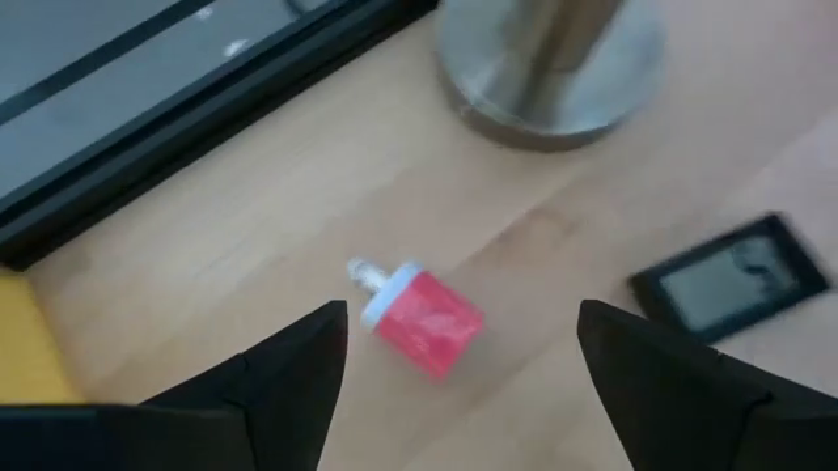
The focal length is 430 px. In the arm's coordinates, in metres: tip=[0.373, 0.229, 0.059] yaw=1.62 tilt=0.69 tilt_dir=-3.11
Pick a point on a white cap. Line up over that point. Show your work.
White cap: at (392, 293)
Where the gripper would land: (453, 327)
Offset right in the image ≈ -0.020 m
Offset up in the image ≈ 0.011 m
Image right, in the arm's axes = (cos(yaw), sin(yaw)) = (cos(1.62), sin(1.62)) = (-0.049, 0.999)
Image up, in the arm's axes = (-sin(yaw), cos(yaw)) = (-0.999, -0.049)
Move = offset right × image right + offset up × image up = -0.020 × (-0.049, 0.999) + 0.011 × (-0.999, -0.049) = (-0.010, -0.021) m
New position = tip + move = (0.373, 0.229) + (-0.010, -0.021) = (0.363, 0.208) m
Distance to move = √((-0.010)² + (-0.021)²) = 0.023 m
Lined up already (within 0.02 m)? 0.023 ≥ 0.02, so no
